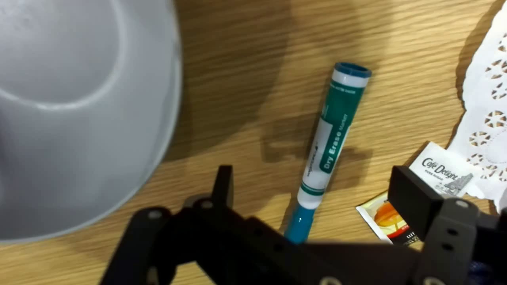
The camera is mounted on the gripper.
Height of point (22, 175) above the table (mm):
35
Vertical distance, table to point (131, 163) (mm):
49
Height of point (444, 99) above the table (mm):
0
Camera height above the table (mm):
165
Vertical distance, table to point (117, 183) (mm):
54
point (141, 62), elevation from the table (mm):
17
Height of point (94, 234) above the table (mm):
0
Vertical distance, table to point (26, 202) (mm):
50
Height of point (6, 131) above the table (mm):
16
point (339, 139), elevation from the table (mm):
17
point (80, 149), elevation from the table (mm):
24
